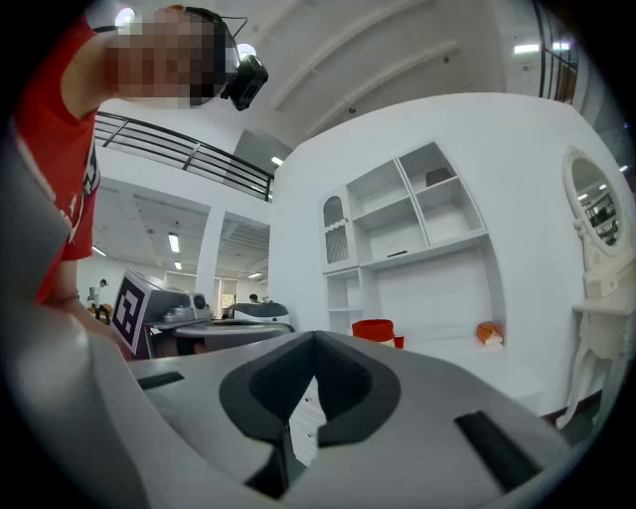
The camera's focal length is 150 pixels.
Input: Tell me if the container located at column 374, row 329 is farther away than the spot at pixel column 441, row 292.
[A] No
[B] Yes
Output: A
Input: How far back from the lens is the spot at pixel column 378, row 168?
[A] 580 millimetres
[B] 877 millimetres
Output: B
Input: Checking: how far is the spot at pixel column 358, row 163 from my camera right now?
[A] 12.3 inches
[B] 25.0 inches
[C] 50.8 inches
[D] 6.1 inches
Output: C
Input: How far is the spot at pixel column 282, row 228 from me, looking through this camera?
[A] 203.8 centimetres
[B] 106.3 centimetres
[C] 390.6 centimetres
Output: A
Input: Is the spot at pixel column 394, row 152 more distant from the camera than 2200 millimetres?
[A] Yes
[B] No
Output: B
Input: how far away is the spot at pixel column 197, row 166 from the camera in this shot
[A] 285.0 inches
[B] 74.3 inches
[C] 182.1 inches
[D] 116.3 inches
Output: B
